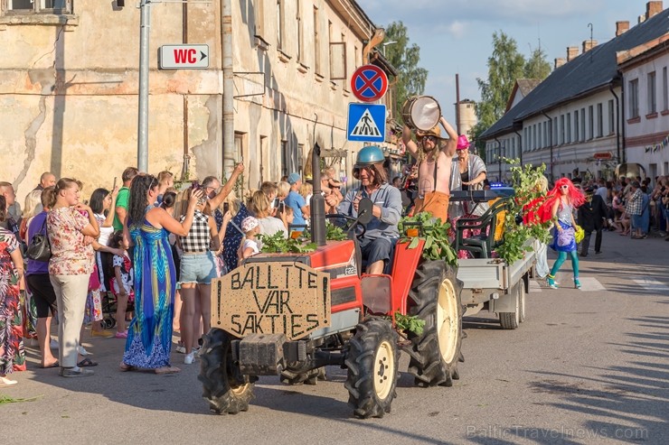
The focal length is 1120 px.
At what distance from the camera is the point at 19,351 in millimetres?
10695

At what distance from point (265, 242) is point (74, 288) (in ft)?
9.27

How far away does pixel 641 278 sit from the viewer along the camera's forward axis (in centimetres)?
1956

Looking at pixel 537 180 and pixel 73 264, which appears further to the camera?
pixel 537 180

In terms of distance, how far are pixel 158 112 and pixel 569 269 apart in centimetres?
850

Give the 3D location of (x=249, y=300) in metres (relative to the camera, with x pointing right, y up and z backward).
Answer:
(-0.60, -0.55, -7.96)

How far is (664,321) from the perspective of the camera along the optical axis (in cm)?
1330

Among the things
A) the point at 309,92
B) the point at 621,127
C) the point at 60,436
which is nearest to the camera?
the point at 60,436

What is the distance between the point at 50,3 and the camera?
19750 millimetres

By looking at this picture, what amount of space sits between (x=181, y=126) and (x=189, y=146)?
0.38 meters

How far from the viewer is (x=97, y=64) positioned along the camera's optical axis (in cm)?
1955

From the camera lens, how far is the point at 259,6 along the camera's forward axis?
2266cm

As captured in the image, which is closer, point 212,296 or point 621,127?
point 212,296

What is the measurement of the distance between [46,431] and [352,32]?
102 feet

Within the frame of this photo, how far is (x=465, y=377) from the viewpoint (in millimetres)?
9586

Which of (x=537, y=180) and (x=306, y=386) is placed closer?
(x=306, y=386)

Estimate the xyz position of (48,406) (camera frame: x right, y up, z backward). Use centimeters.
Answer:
(-227, -146, -887)

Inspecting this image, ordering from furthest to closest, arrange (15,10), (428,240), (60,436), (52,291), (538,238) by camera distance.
(15,10) → (538,238) → (52,291) → (428,240) → (60,436)

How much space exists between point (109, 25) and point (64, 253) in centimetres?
988

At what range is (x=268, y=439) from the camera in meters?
7.34

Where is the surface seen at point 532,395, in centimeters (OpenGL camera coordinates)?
(153, -134, -863)

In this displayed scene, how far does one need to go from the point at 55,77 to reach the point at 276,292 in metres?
12.9

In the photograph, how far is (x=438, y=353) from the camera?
893cm
